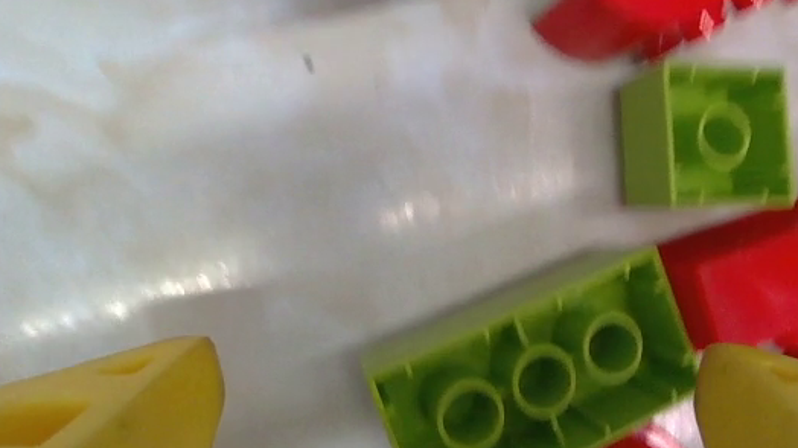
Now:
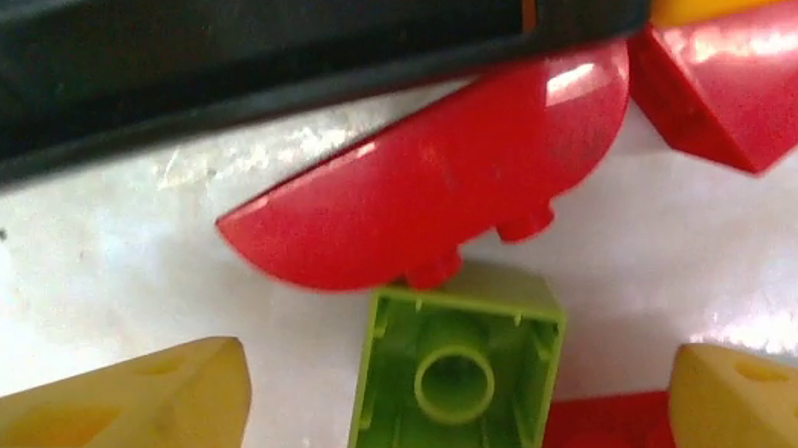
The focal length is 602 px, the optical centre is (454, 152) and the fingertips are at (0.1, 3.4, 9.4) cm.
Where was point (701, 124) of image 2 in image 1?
out of view
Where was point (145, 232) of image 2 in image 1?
[431, 63]
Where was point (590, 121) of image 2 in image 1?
out of view
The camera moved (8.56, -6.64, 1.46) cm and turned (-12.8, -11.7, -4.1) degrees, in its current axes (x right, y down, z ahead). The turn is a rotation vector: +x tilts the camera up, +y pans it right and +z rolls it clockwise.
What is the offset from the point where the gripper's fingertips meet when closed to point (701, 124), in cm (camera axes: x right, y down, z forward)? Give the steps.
Same point in image 1: out of view, so can't triangulate
Estimated depth ≈ 9.1 cm
Right of the camera = (x - centre x) × depth / focal length = (701 - 454) × 9.1 / 602 = 3.7 cm
Down from the camera = (y - centre y) × depth / focal length = (124 - 152) × 9.1 / 602 = -0.4 cm
Offset = (right, down, depth) - fingertips = (3.7, -0.4, 9.1) - (0.1, 3.4, 9.4) = (3.6, -3.8, -0.3) cm
Between the fingers? no
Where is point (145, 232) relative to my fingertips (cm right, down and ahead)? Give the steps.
Same point in image 1: (431, 63)
Lens distortion: small
With the camera's turn undone = (431, 63) rotated by (12.8, 11.7, 4.1) degrees = (570, -81)
Shift in x = 570 - 145 = 425 px
Pixels from centre = 570 - 454 = 116 px
Depth = (focal length × move right - pixels from centre × move ahead) / shift = (602 × 8.56 - 116 × 1.46) / 425 = (5153.12 - 169.36) / 425 = 4983.76 / 425 = 11.7 cm
Right of the camera = (x - centre x) × depth / focal length = (145 - 454) × 11.7 / 602 = -6.0 cm
Down from the camera = (y - centre y) × depth / focal length = (232 - 152) × 11.7 / 602 = 1.6 cm
Offset = (right, down, depth) - fingertips = (-6.0, 1.6, 11.7) - (0.1, 3.4, 9.4) = (-6.1, -1.8, 2.3) cm
Between the fingers? no
